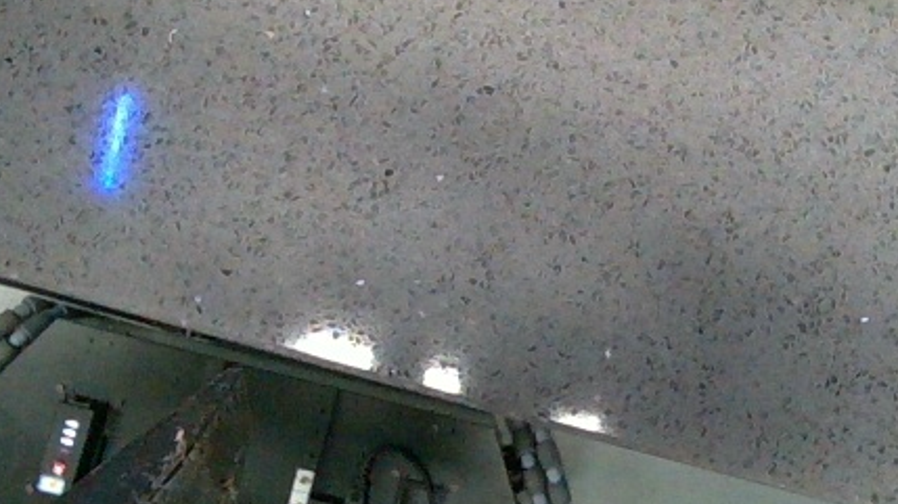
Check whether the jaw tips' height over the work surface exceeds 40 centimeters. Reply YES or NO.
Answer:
NO.
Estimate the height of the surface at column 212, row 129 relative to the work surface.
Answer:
0.0 centimeters.
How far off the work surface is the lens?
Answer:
26.5 centimeters.
